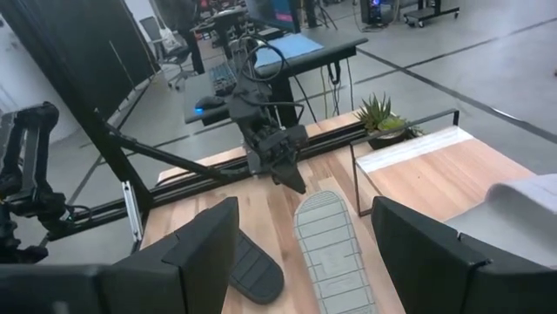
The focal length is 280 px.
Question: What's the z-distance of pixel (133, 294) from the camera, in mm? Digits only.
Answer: 43

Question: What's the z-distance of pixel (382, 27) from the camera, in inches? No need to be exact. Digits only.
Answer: 185

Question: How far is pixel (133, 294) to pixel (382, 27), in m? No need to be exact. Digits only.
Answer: 5.45

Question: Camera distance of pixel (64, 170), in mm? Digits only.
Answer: 3263

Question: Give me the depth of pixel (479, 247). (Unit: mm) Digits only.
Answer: 66

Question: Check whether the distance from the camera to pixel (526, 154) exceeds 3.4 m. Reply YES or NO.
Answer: NO

